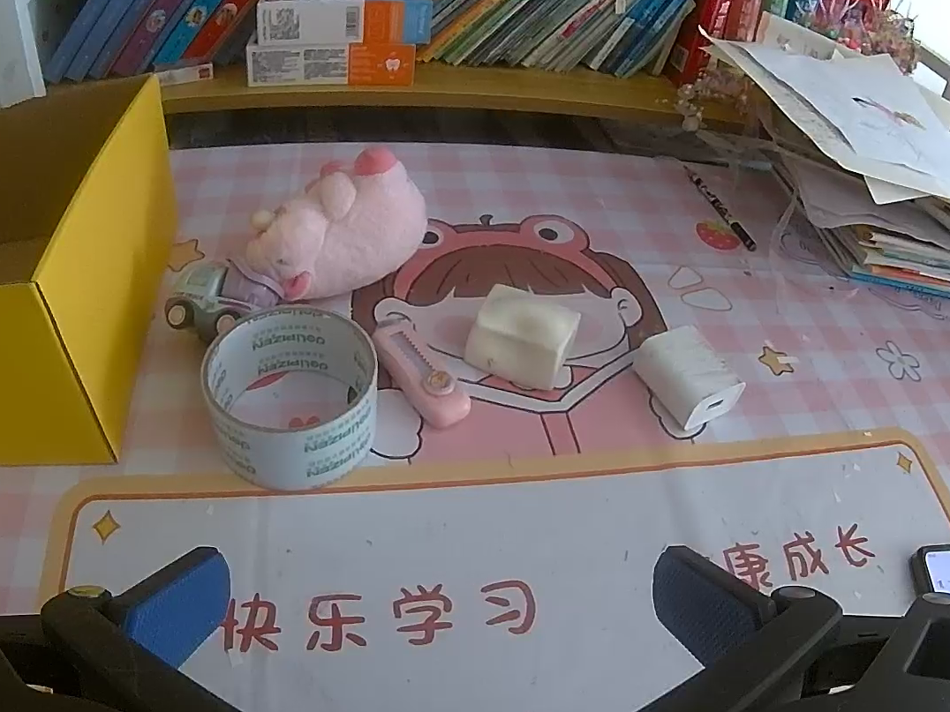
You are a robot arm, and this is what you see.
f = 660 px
<question>In a Ken Burns effect going from the white sponge block at pixel <522, 335> to the pink plush pig, does the view drift left or right?</question>
<answer>left</answer>
<question>If a cursor that belongs on the white sponge block at pixel <522, 335> sat on the pink plush pig instead, which way would it be off, left or right?</question>
<answer>left</answer>
<question>The white charger never gets reached by a sideways scan starting at the image centre if the scan goes which way, left or right?</question>
<answer>left</answer>
<question>Compared with the spot now at the image centre, does the white charger slip out of the picture earlier or later when the camera turns right?</question>
<answer>later</answer>
